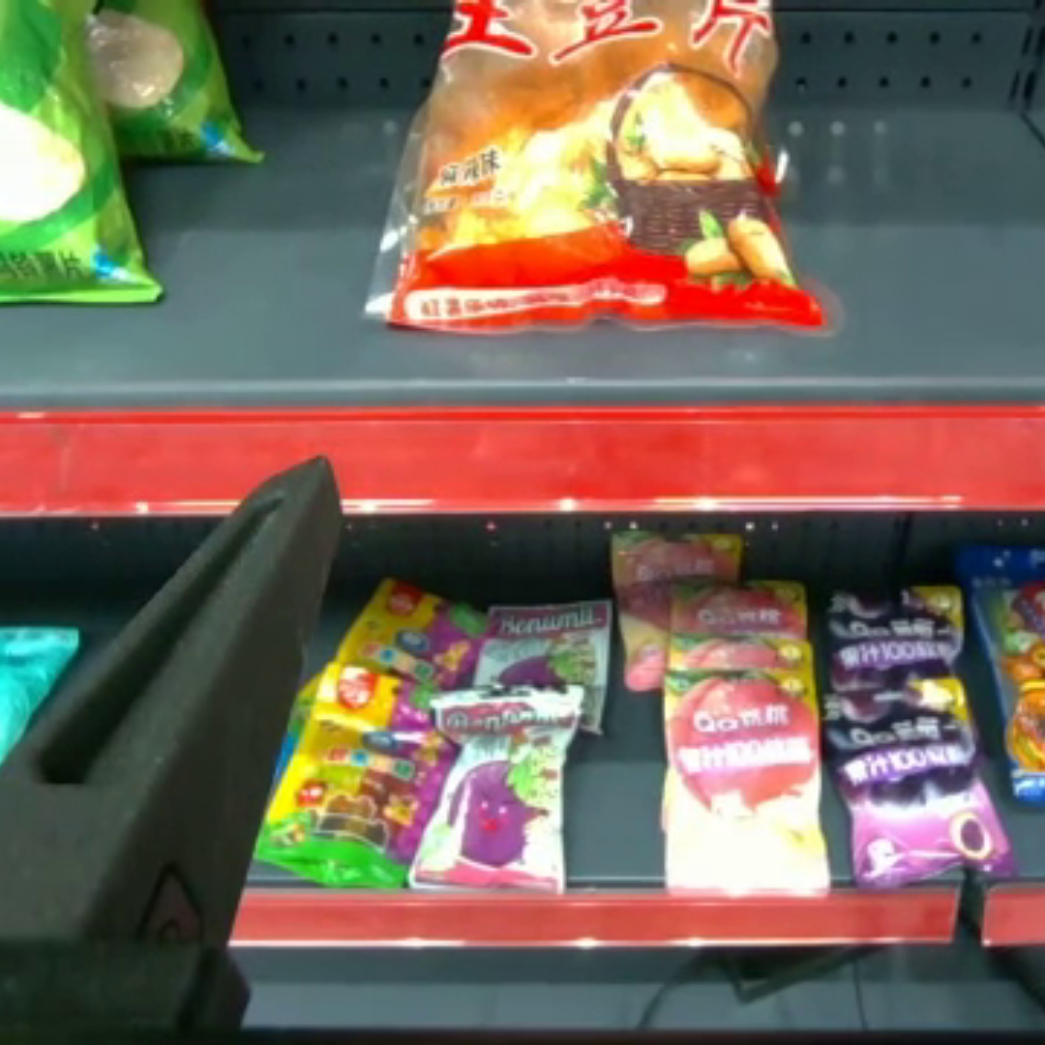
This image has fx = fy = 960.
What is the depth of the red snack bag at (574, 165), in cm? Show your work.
Real size ≈ 15.6 cm
Edge pixels: (402, 165), (773, 165)
Size in the image = 773 − 402 = 371 px
Depth = focal length × real size ÷ size in the image = 960 × 15.6 ÷ 371 = 40.4 cm
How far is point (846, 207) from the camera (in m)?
0.47
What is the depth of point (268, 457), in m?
0.35
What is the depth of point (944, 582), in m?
0.82
